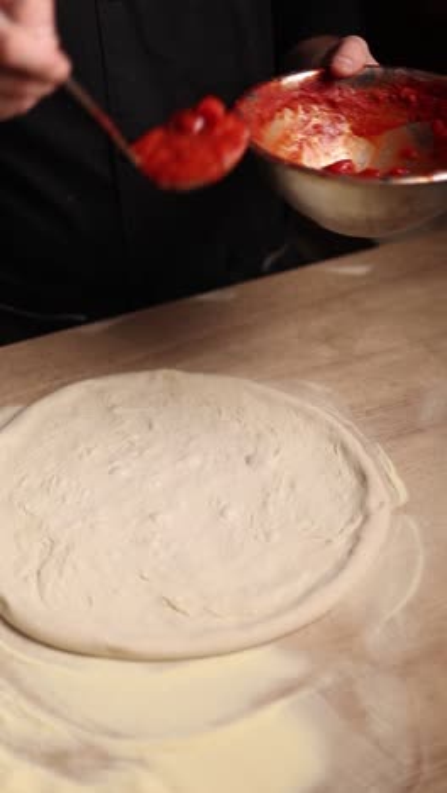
Q1. Does the gap between the lens and the surface at 205,404 exceed 11 ft?
A1. no

Q2. Does the gap between the lens and the metal ladle at 141,160 exceed 9.3 ft?
A2. no

Q3. Does the gap between the lens and the surface at 298,485 exceed 5.9 ft?
A3. no

Q4. Does the gap between the lens and the surface at 204,675 exceed 6.6 ft?
A4. no

Q5. Does the gap between the lens and the surface at 41,670 exceed 7.3 ft?
A5. no

